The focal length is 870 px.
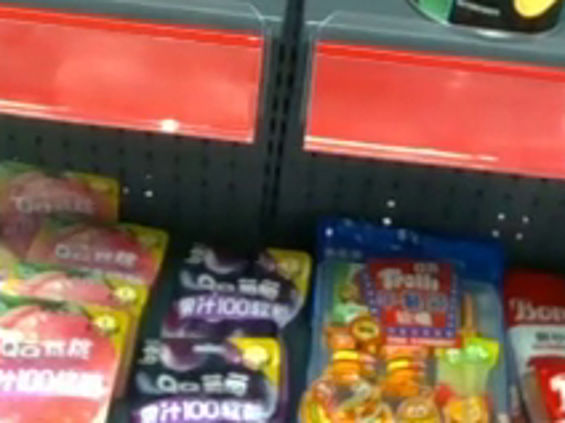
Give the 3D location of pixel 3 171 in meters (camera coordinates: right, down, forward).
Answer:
(-0.240, -0.035, 0.751)

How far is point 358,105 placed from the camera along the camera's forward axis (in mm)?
311

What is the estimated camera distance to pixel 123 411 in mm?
645

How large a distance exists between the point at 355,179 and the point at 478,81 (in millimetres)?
434

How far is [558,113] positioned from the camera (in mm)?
307

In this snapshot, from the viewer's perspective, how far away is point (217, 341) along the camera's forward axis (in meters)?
0.688

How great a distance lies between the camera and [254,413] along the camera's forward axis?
0.646 m

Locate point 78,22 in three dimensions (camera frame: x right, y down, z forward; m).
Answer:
(-0.071, -0.067, 0.303)

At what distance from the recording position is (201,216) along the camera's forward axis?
0.778 m

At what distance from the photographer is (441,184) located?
0.737 meters

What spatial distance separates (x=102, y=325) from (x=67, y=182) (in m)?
0.155

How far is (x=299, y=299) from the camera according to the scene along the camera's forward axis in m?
0.716

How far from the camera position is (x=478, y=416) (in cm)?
64.8

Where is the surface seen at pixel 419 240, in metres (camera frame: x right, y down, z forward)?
(0.119, 0.024, 0.749)

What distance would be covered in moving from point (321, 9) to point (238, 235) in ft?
1.584

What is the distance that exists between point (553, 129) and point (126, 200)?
0.518 meters
